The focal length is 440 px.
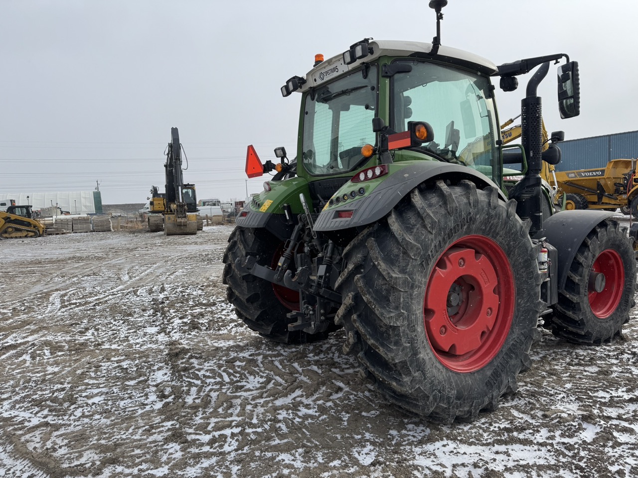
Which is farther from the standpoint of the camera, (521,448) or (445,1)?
(445,1)

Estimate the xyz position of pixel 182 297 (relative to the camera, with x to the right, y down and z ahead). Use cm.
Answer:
(-193, 82, 622)

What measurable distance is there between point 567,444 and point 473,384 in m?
0.50

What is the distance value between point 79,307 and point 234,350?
3.05 metres

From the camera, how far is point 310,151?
3697 millimetres

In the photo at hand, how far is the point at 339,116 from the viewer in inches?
135

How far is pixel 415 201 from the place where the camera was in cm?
234

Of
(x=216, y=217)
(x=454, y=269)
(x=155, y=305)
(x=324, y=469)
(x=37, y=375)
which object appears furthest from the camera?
(x=216, y=217)

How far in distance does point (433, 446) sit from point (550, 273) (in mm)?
1821

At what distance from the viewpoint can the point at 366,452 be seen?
7.09ft

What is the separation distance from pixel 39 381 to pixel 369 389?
239cm

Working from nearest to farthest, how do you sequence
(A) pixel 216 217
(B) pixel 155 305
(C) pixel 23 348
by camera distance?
(C) pixel 23 348 < (B) pixel 155 305 < (A) pixel 216 217

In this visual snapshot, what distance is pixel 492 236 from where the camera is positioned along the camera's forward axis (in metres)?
2.63

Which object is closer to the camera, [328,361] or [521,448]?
[521,448]

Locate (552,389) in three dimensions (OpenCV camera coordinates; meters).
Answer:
(1.48, 0.96, 2.80)

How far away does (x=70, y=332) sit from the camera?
14.9 ft

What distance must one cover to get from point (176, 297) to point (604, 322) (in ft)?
16.7

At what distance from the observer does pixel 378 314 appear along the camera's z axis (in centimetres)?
220

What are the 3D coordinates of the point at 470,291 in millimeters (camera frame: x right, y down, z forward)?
(934, 321, 2717)

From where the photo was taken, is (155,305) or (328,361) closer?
(328,361)

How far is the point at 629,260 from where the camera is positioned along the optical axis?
3863 mm

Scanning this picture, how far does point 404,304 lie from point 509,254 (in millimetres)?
916

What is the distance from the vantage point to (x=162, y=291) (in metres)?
6.76
